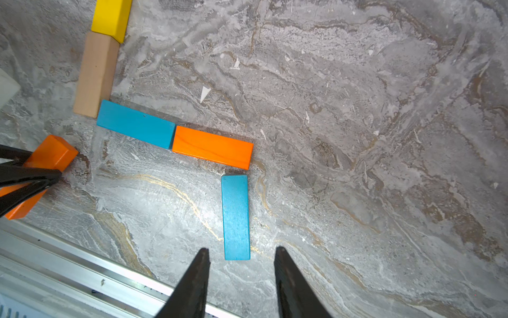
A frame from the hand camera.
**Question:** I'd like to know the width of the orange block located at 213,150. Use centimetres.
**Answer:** 2.8

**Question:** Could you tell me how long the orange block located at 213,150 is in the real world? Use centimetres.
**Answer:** 8.8

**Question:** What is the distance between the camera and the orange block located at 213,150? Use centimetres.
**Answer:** 19.5

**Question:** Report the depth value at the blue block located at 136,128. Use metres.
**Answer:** 0.203

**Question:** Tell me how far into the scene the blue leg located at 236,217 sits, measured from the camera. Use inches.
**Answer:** 7.6

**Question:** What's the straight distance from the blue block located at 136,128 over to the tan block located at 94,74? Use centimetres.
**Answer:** 8.2

